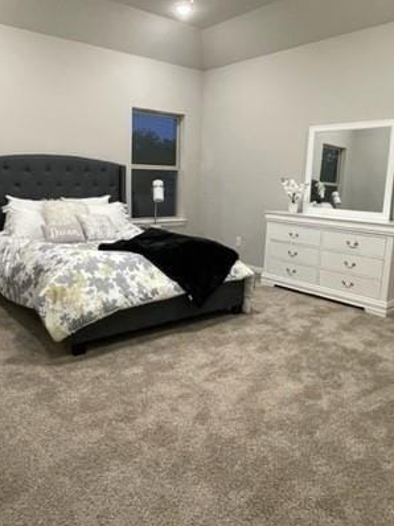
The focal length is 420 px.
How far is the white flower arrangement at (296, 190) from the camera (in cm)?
464.1
